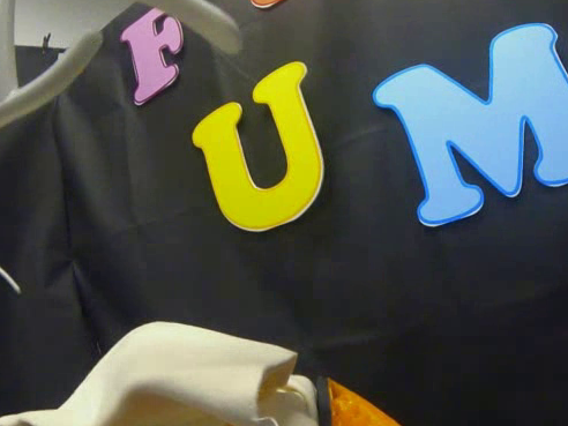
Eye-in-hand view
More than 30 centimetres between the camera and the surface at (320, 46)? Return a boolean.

true

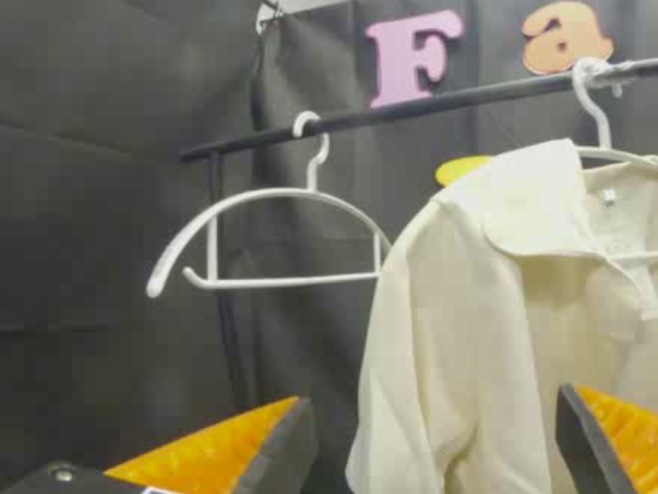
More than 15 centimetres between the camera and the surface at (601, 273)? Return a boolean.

true

